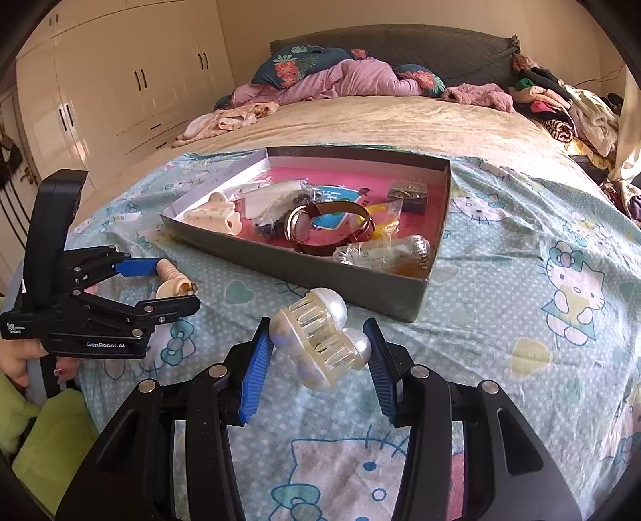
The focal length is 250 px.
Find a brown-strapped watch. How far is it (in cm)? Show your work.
Position in the image: (299, 221)
Opposite edges: (284, 233), (373, 224)
Apparent size = sqrt((373 - 284)^2 + (233 - 224)^2) = 89 px
True size ≈ 7.4 cm
Depth = focal length * true size / apparent size = 250 * 7.4 / 89 = 20.8 cm
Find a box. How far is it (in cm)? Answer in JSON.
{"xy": [395, 295], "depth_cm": 14.7}
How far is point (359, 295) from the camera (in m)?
0.163
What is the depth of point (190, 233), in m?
0.228
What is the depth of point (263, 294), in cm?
19.0
